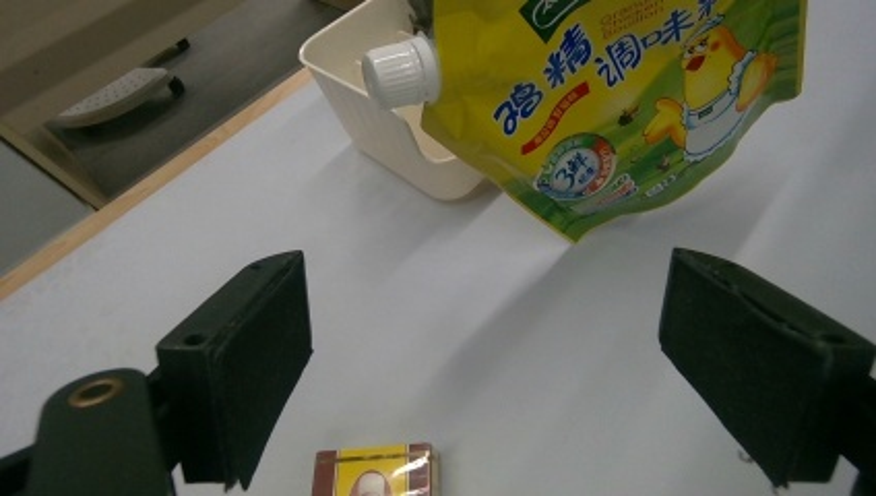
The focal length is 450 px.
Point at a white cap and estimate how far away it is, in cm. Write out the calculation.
Location: (401, 71)
Edge pixels: (365, 86), (436, 63)
Size in pixels = √((436 - 365)² + (86 - 63)²) = 75 px
True size ≈ 2.4 cm
Distance from the camera = focal length × true size / size in pixels = 450 × 2.4 / 75 = 14.4 cm
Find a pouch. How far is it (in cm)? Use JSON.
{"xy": [622, 94], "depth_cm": 18.0}
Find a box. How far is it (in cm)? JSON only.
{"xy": [374, 472], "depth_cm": 21.2}
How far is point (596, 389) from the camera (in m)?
0.237
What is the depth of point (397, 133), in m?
0.281
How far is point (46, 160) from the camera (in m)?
1.131
